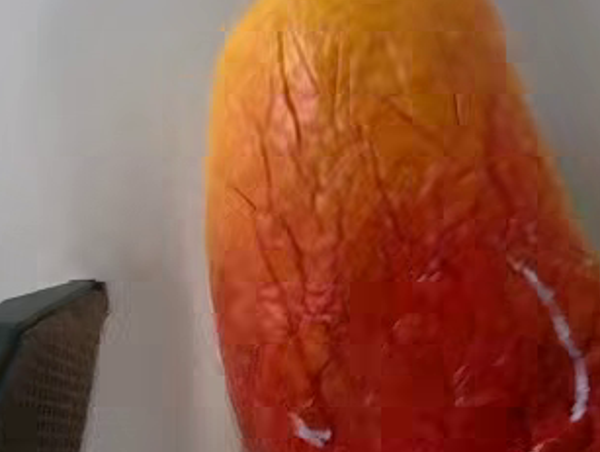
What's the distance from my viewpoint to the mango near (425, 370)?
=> Roughly 0.07 m.
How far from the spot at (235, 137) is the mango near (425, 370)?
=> Roughly 0.03 m.
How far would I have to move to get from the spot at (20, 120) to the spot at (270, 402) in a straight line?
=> Roughly 0.06 m.
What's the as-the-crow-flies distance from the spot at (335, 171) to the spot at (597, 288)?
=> Roughly 0.03 m.
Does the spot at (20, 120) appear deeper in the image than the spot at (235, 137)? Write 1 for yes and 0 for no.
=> 1
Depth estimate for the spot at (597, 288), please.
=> Roughly 0.08 m.
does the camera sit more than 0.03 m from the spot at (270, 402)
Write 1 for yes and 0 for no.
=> 1
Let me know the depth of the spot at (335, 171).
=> Roughly 0.08 m.
